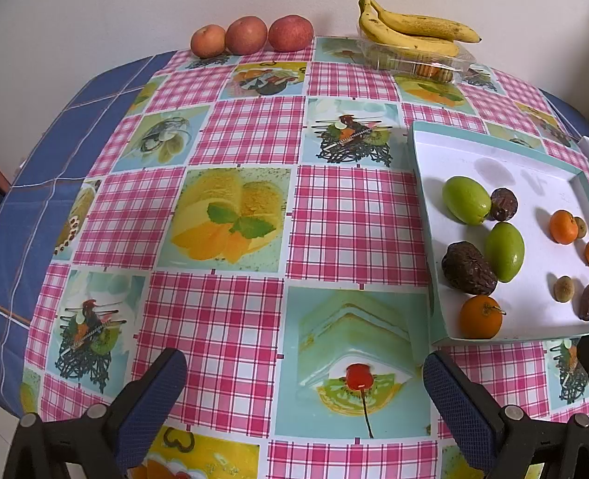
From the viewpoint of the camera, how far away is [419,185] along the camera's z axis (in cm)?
23.8

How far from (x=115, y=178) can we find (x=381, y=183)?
0.31 metres

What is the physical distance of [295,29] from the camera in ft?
1.27

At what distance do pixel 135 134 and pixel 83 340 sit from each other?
0.928 feet

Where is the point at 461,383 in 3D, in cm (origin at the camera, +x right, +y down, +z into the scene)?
(5.4, 4.5, 7.2)

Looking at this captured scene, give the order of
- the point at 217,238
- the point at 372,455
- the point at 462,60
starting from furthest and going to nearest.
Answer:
1. the point at 462,60
2. the point at 217,238
3. the point at 372,455

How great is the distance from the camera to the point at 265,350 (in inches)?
7.83

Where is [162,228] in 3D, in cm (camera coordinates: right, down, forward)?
(-13.0, -1.3, 26.1)

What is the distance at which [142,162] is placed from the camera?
12.28 inches

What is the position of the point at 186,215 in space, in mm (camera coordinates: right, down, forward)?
(-105, -25, 266)

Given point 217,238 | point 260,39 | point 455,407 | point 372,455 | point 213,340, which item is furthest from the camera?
point 260,39

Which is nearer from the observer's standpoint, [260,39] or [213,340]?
[213,340]

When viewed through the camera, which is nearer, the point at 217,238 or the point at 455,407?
the point at 455,407

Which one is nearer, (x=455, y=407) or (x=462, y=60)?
(x=455, y=407)

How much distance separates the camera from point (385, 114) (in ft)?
1.05

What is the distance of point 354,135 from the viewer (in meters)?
0.31

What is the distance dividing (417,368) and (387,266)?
8.7 centimetres

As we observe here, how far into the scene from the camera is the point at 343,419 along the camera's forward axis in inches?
6.62

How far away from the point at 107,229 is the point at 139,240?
0.06m

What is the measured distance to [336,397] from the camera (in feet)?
0.58

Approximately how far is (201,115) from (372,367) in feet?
1.16

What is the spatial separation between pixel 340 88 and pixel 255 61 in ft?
0.58

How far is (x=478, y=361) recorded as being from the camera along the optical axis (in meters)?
0.18
